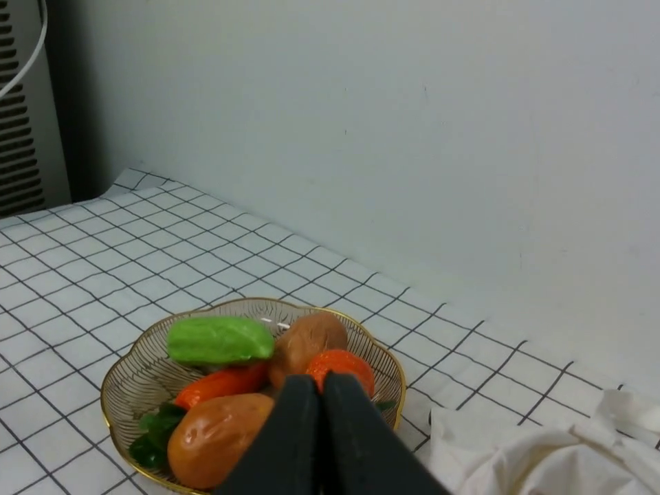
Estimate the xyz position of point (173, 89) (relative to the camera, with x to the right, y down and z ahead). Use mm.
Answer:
(-225, -228, 886)

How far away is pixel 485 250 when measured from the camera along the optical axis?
2.155 ft

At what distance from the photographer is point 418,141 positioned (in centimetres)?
65.8

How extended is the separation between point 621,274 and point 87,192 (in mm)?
940

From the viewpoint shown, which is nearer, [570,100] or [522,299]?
[570,100]

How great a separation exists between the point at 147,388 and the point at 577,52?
0.444 meters

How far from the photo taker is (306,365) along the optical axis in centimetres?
46.8

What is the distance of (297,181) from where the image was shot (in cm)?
79.4

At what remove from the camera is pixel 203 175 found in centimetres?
91.2

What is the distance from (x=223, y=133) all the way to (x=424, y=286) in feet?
1.146

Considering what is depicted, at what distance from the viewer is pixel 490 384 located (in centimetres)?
59.4

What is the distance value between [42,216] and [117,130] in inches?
11.68

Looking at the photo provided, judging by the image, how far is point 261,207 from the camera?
85.4 cm

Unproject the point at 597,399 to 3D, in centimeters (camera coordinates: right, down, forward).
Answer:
(24.5, 14.0, 59.4)

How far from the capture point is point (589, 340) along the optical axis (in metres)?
0.622

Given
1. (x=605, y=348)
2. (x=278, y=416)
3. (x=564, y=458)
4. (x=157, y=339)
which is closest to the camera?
(x=278, y=416)

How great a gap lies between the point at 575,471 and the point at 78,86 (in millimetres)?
962

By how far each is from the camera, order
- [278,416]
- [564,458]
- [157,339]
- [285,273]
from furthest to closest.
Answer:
[285,273] → [157,339] → [564,458] → [278,416]

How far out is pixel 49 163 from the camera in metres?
0.918

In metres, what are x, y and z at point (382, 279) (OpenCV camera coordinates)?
(0.062, 0.038, 0.743)

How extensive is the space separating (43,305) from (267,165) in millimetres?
337

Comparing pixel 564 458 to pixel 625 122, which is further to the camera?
pixel 625 122

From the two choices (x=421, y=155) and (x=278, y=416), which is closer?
(x=278, y=416)
